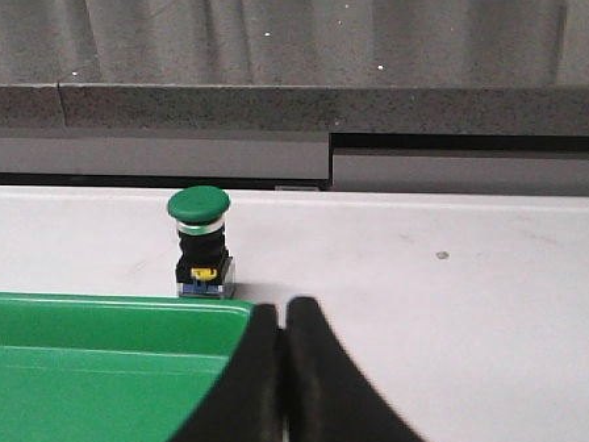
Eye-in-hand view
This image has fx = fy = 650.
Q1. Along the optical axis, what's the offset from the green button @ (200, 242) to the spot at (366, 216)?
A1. 13.0cm

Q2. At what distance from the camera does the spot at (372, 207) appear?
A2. 53.4cm

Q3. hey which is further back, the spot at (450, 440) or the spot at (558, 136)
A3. The spot at (558, 136)

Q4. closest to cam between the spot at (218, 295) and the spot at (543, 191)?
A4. The spot at (218, 295)

